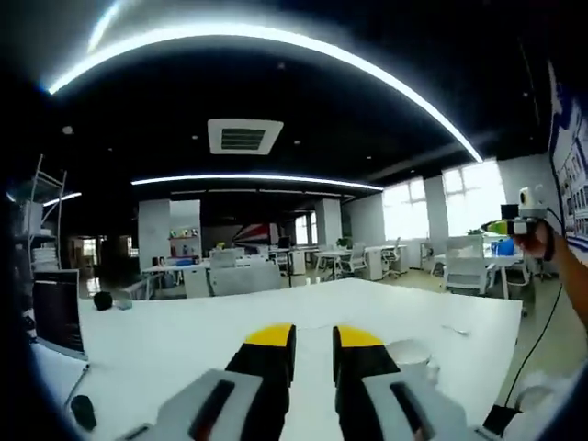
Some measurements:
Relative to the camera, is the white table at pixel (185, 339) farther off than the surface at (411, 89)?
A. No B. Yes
A. No
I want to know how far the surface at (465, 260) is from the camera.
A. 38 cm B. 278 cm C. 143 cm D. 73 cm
C. 143 cm
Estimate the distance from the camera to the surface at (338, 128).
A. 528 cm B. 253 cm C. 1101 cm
B. 253 cm
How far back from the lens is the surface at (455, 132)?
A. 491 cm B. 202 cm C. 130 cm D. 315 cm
B. 202 cm
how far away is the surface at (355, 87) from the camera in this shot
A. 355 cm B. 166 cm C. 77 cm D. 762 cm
B. 166 cm
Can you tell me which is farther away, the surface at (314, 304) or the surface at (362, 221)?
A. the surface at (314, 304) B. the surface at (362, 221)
B. the surface at (362, 221)
